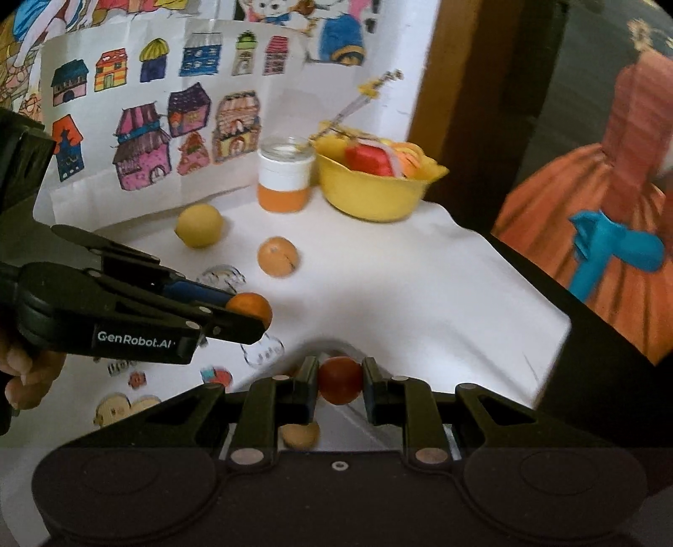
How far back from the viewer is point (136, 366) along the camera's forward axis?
24.7 centimetres

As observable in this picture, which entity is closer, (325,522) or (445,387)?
(325,522)

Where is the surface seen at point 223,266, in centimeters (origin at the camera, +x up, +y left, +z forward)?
(2.8, 14.2, 36.8)

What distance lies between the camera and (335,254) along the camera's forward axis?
422mm

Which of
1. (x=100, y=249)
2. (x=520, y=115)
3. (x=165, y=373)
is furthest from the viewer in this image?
(x=520, y=115)

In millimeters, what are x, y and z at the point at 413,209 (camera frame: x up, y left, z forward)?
(129, -121, 490)

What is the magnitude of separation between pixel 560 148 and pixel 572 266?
0.273 metres

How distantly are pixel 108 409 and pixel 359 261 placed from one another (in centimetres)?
34.4

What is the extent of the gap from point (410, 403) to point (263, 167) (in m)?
0.415

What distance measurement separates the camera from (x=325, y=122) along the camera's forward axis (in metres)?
0.397

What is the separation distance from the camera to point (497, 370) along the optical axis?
0.310 metres

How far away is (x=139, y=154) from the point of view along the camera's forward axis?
30.7cm

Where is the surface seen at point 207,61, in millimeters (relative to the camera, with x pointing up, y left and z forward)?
(281, 162, 287)

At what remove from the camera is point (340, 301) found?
1.178ft

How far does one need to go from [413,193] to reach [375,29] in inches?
12.47

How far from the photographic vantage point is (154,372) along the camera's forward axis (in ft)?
0.816

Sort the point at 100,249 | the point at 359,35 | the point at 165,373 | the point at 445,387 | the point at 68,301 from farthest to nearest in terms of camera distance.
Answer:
the point at 359,35, the point at 445,387, the point at 165,373, the point at 100,249, the point at 68,301

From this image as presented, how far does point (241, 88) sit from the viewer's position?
348mm

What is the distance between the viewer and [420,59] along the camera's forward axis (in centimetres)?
45.3

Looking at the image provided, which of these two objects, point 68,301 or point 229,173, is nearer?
point 68,301

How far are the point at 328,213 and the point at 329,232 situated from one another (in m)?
0.054

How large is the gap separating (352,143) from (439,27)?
291mm
